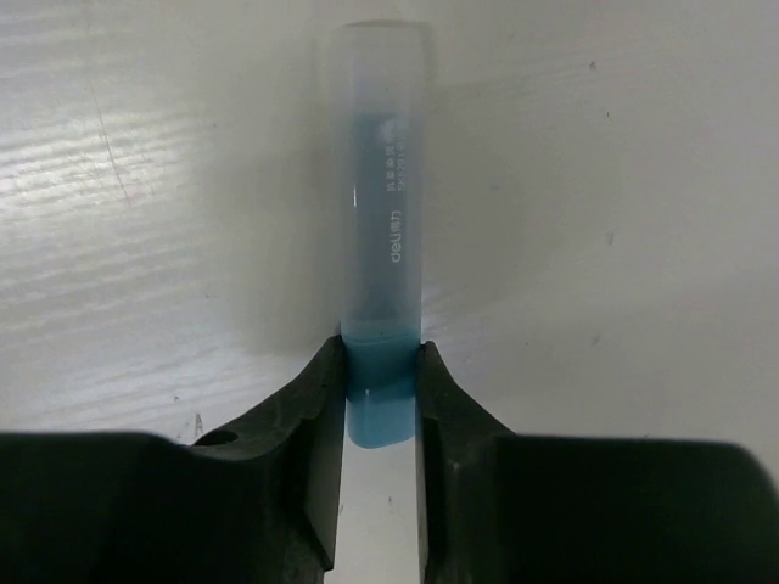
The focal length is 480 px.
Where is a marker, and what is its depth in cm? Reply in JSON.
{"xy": [377, 67], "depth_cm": 11.5}
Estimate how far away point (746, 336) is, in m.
0.19
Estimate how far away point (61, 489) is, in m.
0.03
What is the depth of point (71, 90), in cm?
10.4
